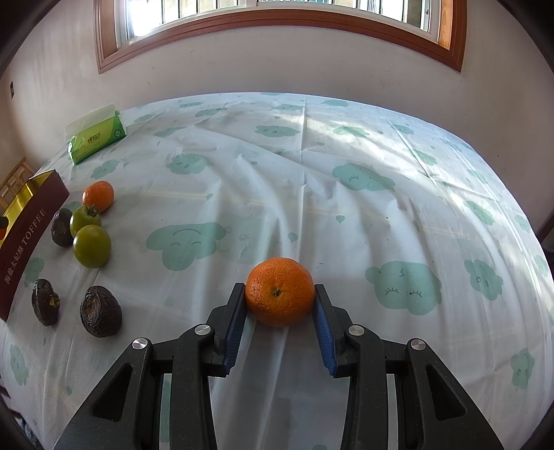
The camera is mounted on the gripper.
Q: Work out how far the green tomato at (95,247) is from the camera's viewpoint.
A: ~12 cm
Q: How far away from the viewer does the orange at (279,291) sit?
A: ~10 cm
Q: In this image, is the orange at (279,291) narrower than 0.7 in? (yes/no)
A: No
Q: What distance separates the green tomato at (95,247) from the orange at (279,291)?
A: ~14 cm
